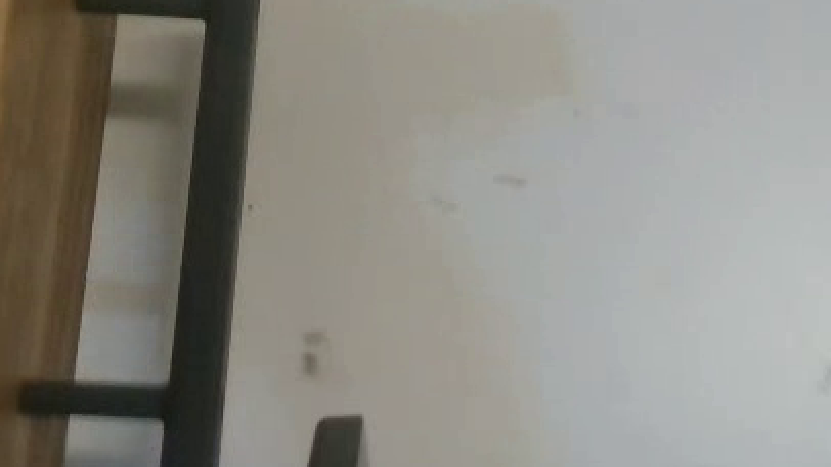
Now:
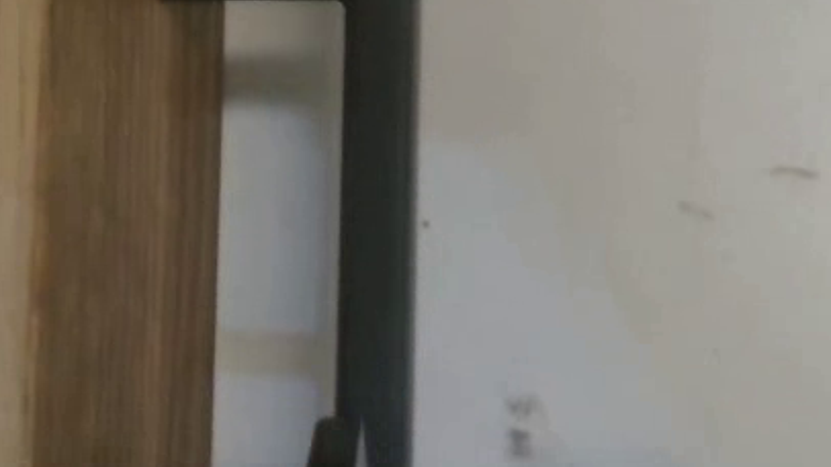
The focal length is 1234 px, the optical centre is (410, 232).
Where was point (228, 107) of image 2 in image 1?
[110, 111]
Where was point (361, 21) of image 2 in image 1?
[218, 32]
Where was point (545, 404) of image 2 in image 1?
[329, 336]
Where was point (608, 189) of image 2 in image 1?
[384, 188]
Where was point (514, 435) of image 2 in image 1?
[307, 358]
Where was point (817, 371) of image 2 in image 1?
[522, 318]
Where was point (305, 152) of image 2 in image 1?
[165, 152]
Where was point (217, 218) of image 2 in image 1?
[94, 193]
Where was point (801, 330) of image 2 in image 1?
[512, 290]
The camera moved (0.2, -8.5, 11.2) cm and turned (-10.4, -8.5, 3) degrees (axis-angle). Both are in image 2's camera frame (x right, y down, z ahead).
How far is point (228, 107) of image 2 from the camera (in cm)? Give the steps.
Same point in image 1: (110, 111)
Lens distortion: small
With the camera's turn undone = (110, 111) rotated by (10.4, 8.5, -3) degrees = (280, -105)
Parallax in y = -105 - 107 = -212 px
Pixels from centre = -105 - 232 = -337 px
Depth = (focal length * move down - pixels from centre * move ahead) / parallax = (1234 * (-8.5) - (-337) * 11.2) / (-212) = (-10489 - (-3774.4)) / (-212) = -6714.6 / (-212) = 31.7 cm
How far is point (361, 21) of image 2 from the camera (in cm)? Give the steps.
Same point in image 1: (218, 32)
Lens distortion: small
With the camera's turn undone = (218, 32) rotated by (10.4, 8.5, -3) degrees = (382, -198)
Parallax in y = -198 - 21 = -219 px
Pixels from centre = -198 - 232 = -430 px
Depth = (focal length * move down - pixels from centre * move ahead) / parallax = (1234 * (-8.5) - (-430) * 11.2) / (-219) = (-10489 - (-4816)) / (-219) = -5673 / (-219) = 25.9 cm
